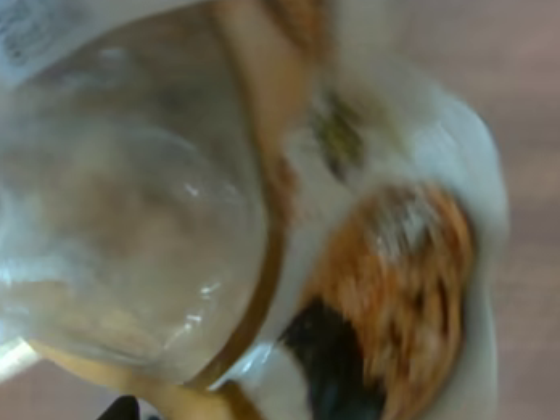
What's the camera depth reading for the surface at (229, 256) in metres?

0.125 m

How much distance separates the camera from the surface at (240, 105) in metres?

0.113 m

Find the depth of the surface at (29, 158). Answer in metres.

0.118 m

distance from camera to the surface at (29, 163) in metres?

0.118 m

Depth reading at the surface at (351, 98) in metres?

0.114 m

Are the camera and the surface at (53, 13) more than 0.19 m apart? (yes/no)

no

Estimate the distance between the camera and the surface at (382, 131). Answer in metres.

0.116 m

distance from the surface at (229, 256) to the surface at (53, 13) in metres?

0.065 m

